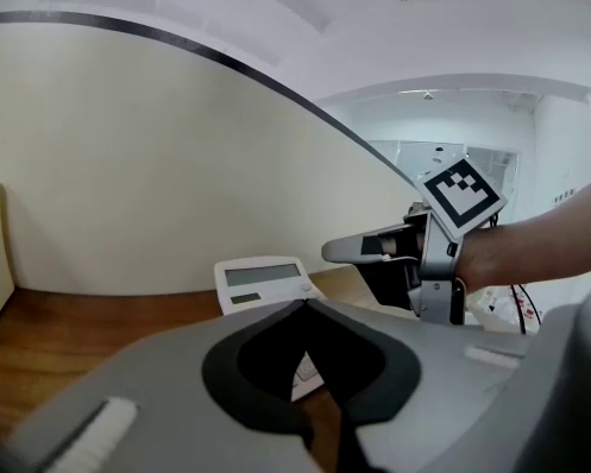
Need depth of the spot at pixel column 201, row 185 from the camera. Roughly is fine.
7 inches.
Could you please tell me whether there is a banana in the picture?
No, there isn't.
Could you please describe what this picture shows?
A wide-angle view past a grey and black gripper shows a white calculator on a brown wooden surface by a pale panel, with a person's arm wearing a marked gripper device on the right in a bright white room.
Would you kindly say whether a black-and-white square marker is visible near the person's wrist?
Yes, a black-and-white square marker is attached to the device near the wrist.
